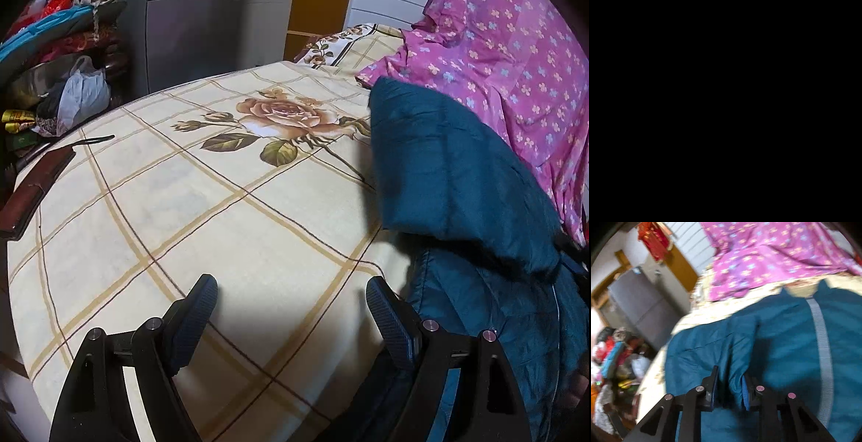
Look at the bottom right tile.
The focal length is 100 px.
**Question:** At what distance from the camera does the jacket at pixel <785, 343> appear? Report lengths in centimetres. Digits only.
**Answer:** 15.3

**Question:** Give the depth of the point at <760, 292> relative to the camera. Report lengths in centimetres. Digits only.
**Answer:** 38.7

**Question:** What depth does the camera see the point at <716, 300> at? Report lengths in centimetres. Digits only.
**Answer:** 62.2

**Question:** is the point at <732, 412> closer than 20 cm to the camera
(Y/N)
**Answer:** Y

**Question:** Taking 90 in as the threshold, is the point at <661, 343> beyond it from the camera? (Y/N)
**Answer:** N

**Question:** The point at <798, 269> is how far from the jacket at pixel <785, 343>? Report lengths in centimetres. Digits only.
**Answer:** 63.8

